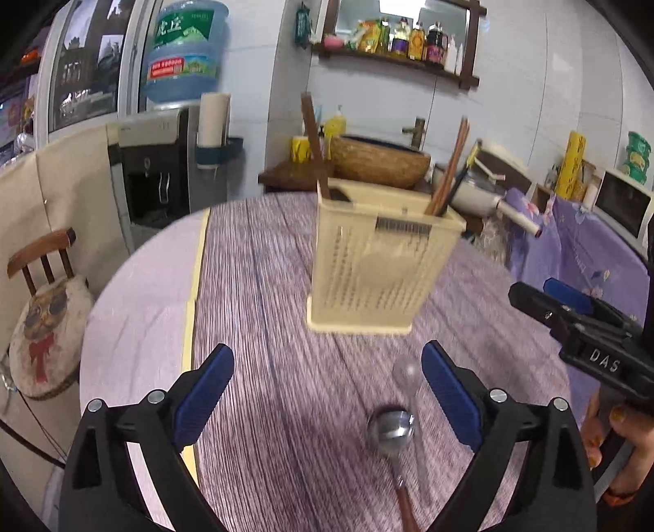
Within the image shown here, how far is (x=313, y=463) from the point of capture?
165mm

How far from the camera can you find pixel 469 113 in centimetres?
85.5

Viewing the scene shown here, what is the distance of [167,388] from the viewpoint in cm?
18.9

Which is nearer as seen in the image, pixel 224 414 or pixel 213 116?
pixel 224 414

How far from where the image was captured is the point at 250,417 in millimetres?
189

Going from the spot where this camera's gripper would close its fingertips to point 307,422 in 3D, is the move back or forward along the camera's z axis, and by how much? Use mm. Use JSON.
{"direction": "forward", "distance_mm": 65}

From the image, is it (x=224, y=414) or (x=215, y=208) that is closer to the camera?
(x=224, y=414)

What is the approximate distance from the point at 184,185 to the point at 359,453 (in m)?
0.78

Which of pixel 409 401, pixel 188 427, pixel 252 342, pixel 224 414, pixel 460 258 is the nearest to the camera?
pixel 188 427

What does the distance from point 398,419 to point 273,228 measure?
0.38 metres

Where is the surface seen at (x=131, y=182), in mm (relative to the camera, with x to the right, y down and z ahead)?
(-693, -324, 636)

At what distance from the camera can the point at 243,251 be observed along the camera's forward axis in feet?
1.28

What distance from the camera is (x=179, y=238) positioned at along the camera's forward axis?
0.39m

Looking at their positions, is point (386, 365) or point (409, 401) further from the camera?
point (386, 365)

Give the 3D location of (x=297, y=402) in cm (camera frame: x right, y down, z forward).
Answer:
(-2.8, 11.8, 21.1)

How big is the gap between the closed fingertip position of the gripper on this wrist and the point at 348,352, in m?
0.15

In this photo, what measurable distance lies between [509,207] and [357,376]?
2.412ft

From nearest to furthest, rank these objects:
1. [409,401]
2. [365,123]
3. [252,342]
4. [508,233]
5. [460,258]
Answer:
1. [409,401]
2. [252,342]
3. [460,258]
4. [508,233]
5. [365,123]

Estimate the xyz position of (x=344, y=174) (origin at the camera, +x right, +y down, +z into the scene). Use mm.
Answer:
(58, -350, 826)

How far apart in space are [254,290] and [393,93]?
1.09 m

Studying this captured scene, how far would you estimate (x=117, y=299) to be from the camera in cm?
25.6

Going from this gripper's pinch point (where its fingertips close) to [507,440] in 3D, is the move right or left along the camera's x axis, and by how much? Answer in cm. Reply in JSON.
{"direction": "right", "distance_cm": 5.0}

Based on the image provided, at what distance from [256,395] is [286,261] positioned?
0.724 feet

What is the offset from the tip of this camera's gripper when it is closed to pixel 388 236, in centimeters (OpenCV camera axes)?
(5.2, -6.8, 8.0)

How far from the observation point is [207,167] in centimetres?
63.8

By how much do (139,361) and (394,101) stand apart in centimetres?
124.1

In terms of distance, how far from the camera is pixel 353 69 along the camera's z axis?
859 millimetres
